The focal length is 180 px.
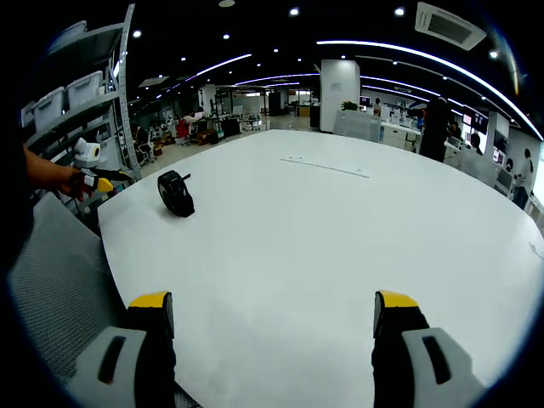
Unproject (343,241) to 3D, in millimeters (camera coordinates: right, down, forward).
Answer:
(108, 49, 263)

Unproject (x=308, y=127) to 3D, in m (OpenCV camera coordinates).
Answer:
(1.076, -2.641, 5.237)

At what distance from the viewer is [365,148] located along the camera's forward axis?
75.5 cm

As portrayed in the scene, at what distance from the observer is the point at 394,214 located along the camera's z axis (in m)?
0.31

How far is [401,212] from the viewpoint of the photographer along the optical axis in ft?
1.03

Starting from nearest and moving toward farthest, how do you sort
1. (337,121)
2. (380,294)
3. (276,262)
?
(380,294) < (276,262) < (337,121)

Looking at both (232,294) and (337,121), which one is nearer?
(232,294)

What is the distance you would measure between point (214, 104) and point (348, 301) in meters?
5.80

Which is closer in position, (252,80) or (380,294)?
(380,294)

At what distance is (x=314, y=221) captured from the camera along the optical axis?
30.9 centimetres

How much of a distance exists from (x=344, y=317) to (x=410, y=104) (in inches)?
284.63

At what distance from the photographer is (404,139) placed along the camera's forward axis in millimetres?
2173

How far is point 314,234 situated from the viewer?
0.28 meters

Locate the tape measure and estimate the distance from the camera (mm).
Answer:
[175, 192], 319 mm

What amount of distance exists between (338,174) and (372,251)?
28.9 cm

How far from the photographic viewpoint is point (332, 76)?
4206 mm

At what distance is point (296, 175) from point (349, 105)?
11.241 feet

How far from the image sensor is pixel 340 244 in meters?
0.26
